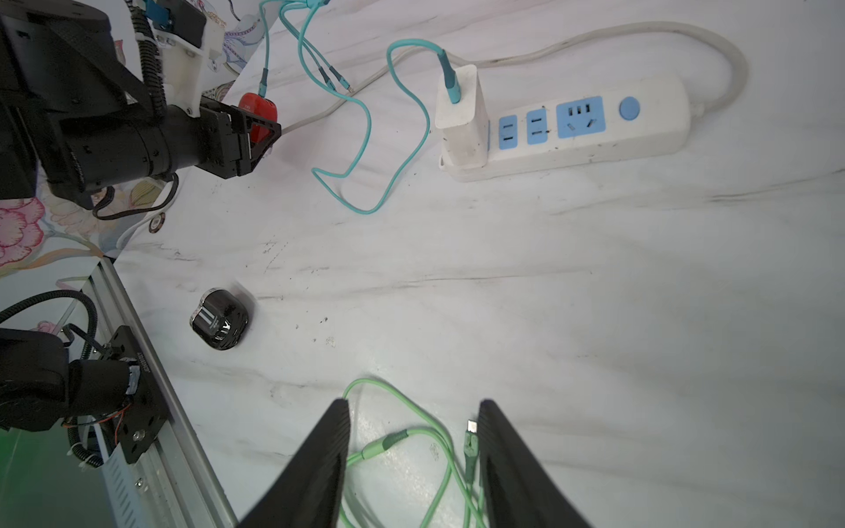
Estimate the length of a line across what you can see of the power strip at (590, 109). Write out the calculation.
True size ≈ 18.9 cm
Edges: (435, 126), (688, 99)
Apparent size = √((688 - 435)² + (126 - 99)²) = 254 px
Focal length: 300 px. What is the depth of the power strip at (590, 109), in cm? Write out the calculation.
Depth = focal length × true size / apparent size = 300 × 18.9 / 254 = 22.3 cm
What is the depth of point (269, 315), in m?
0.357
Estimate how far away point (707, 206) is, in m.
0.216
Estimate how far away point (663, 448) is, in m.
0.186
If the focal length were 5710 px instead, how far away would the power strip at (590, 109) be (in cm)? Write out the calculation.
Depth = focal length × true size / apparent size = 5710 × 18.9 / 254 = 424.9 cm
